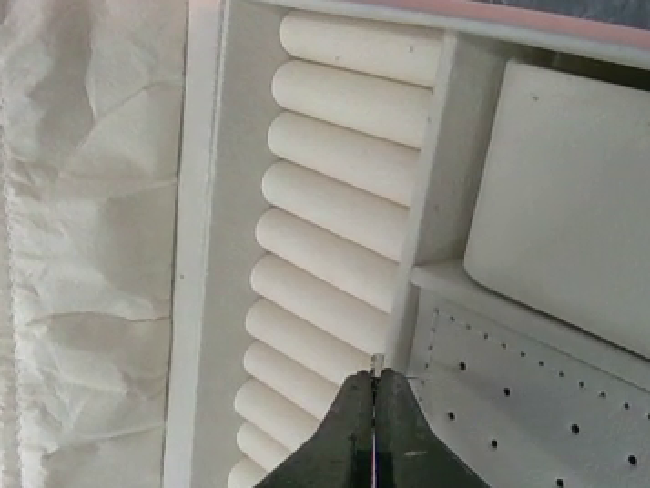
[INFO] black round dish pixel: not in frame
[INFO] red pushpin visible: nope
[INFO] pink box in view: yep
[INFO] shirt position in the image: can't see any shirt
